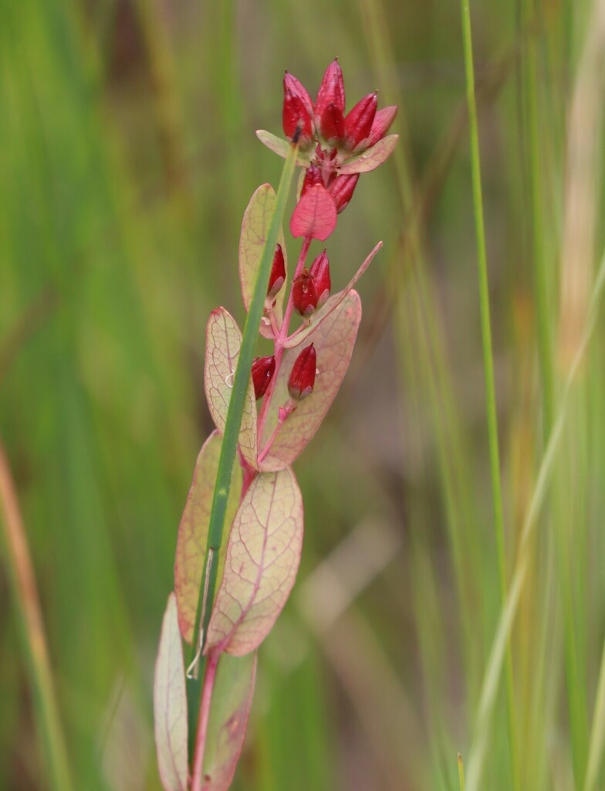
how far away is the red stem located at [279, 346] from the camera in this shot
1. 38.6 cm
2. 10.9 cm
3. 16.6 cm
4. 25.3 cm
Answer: 3
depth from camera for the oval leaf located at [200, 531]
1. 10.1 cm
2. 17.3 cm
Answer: 2
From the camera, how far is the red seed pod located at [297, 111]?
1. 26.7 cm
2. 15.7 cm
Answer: 2
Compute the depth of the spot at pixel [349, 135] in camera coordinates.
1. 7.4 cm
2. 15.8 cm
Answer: 2
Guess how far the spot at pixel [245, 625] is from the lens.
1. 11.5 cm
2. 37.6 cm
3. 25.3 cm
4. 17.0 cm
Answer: 4
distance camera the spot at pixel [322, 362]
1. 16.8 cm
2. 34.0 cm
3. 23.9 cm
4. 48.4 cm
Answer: 1
